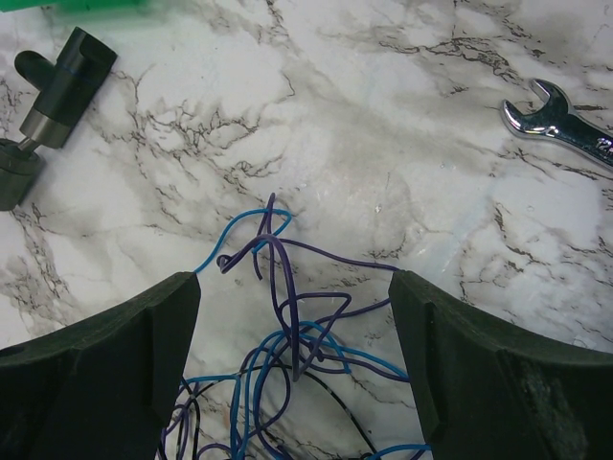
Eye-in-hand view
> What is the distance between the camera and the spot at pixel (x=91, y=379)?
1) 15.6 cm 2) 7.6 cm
2)
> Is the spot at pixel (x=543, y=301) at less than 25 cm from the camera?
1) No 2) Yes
2)
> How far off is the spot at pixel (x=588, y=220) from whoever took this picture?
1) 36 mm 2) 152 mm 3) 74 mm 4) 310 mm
2)
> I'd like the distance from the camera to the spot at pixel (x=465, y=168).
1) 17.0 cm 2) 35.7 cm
1)
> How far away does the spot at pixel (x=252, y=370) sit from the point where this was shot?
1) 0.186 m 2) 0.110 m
1)
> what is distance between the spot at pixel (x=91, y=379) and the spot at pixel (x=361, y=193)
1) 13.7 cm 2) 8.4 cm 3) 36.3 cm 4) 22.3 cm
1)
